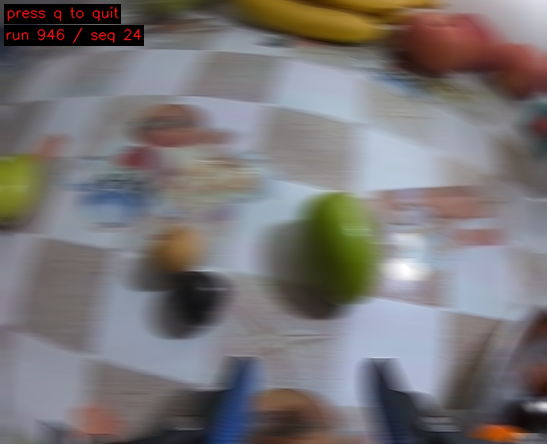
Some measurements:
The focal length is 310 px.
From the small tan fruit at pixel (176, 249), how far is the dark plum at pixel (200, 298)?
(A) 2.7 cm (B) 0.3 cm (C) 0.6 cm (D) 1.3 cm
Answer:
A
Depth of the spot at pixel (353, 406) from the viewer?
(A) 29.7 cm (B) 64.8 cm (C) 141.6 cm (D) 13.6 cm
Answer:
D
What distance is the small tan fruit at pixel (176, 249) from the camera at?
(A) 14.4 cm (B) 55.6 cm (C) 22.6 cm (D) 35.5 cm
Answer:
A
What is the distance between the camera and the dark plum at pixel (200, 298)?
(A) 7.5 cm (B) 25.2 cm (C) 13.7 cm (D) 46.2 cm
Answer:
C
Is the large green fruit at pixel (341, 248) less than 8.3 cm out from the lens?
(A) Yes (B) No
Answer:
B
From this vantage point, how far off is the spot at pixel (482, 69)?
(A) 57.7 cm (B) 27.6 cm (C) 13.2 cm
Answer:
B
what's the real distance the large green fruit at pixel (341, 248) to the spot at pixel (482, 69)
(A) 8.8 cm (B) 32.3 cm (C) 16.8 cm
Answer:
B
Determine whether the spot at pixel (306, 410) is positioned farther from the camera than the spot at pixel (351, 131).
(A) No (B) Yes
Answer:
A
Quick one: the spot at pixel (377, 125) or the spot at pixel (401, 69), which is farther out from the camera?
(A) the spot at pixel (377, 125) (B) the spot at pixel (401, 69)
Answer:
B
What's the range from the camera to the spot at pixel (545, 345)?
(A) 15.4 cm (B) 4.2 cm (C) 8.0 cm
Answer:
A
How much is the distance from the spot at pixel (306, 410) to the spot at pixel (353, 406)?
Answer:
2.6 cm
